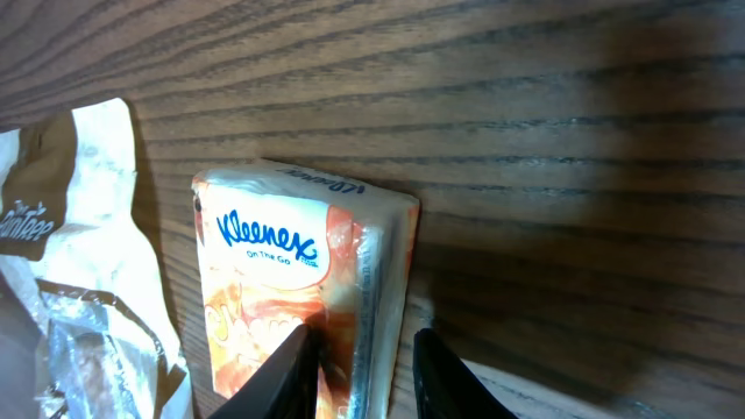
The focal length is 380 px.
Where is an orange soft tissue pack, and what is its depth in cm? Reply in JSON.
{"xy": [306, 232], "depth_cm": 8.3}
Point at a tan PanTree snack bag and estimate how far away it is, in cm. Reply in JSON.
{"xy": [78, 263], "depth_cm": 15.0}
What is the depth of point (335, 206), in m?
0.08
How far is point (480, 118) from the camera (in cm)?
7.9
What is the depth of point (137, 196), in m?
0.16
